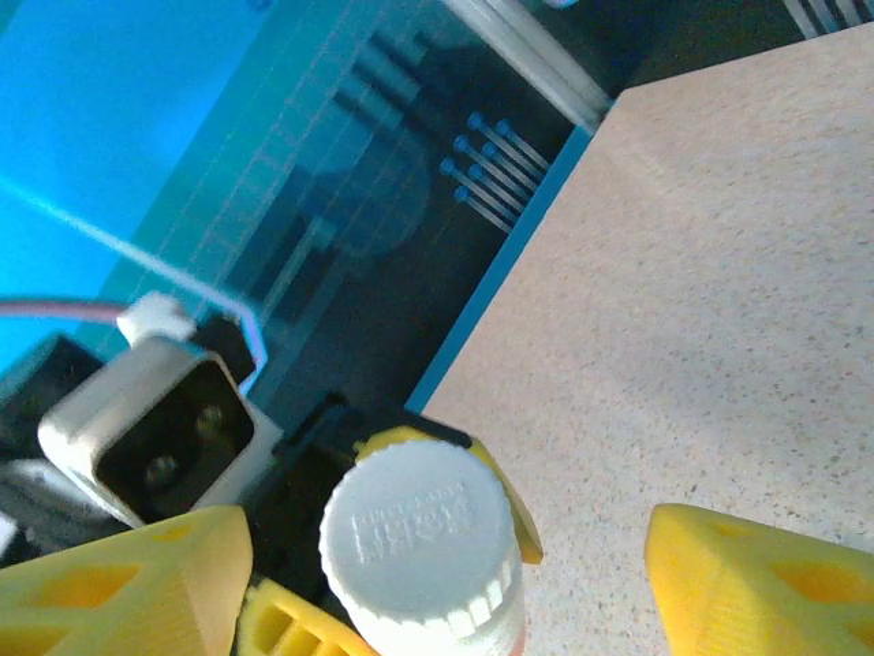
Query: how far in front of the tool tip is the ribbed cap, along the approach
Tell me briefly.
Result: The ribbed cap is 1.3 cm ahead.
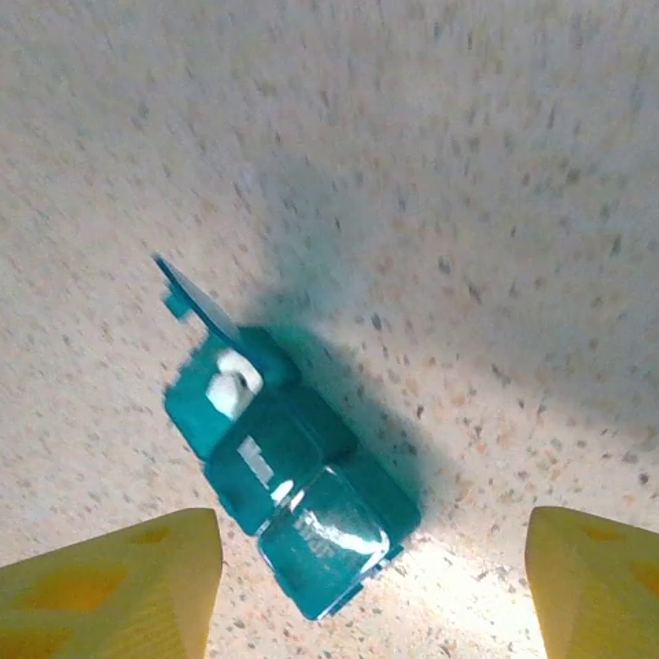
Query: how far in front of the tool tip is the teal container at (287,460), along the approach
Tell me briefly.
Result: The teal container is 5.2 cm ahead.
